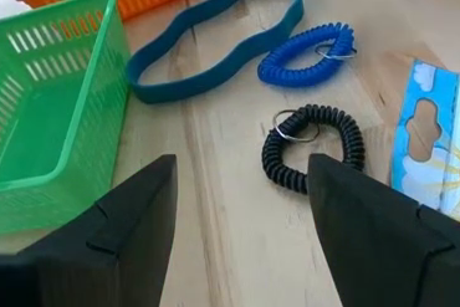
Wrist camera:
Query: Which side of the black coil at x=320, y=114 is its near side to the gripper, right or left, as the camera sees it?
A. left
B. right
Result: A
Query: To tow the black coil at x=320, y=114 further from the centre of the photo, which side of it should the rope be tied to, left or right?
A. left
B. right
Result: B
